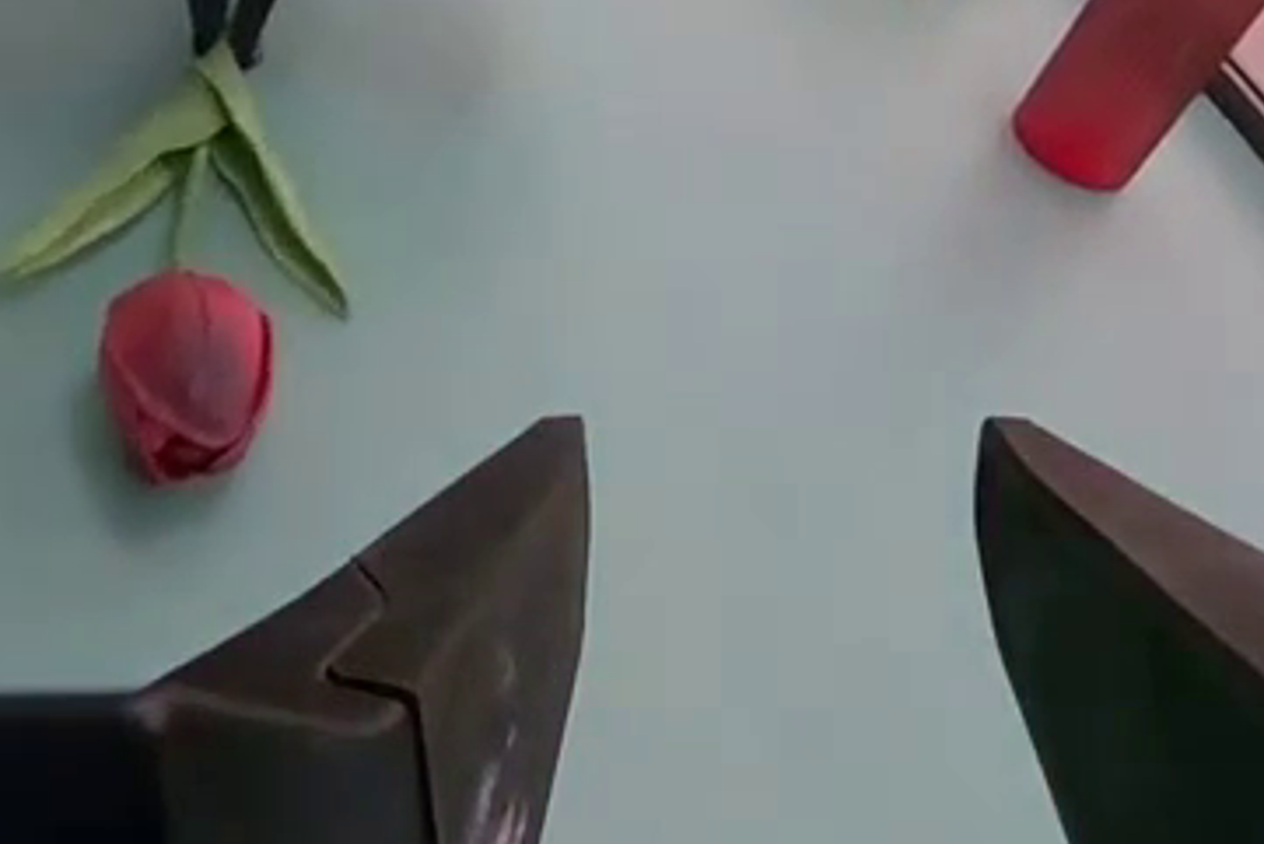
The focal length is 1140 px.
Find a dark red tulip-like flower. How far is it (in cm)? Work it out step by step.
Location: (183, 372)
Endpoints: (187, 267), (187, 481)
Size in the image = 481 - 267 = 214 px
Real size ≈ 4.3 cm
Distance from the camera = focal length · real size / size in the image = 1140 · 4.3 / 214 = 22.9 cm
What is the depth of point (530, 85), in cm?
36.6
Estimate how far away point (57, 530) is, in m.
0.220
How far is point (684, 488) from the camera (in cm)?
27.6
